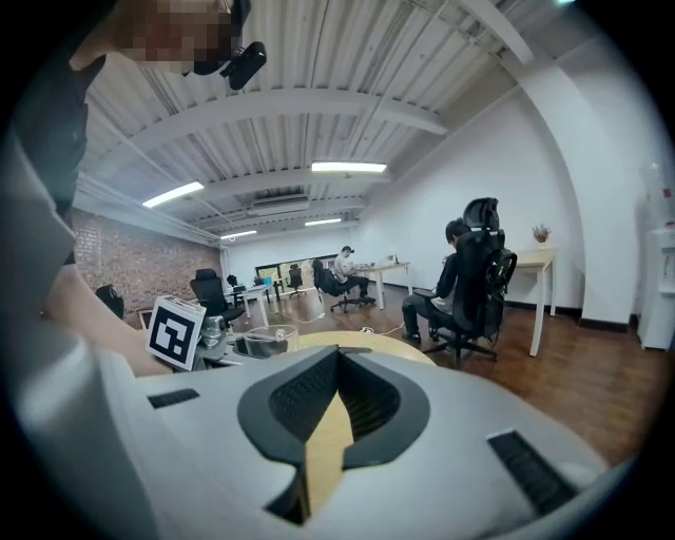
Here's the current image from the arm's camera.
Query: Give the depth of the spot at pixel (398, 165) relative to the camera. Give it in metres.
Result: Roughly 2.899 metres.
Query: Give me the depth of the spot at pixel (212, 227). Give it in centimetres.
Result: 400.0 centimetres from the camera.
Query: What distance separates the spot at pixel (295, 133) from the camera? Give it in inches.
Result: Estimated at 74.5 inches.
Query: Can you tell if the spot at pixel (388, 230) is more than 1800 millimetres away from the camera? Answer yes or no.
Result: Yes.
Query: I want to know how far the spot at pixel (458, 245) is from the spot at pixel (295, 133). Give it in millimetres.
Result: They're about 2515 millimetres apart.
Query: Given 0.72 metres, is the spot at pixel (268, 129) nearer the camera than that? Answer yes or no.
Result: No.
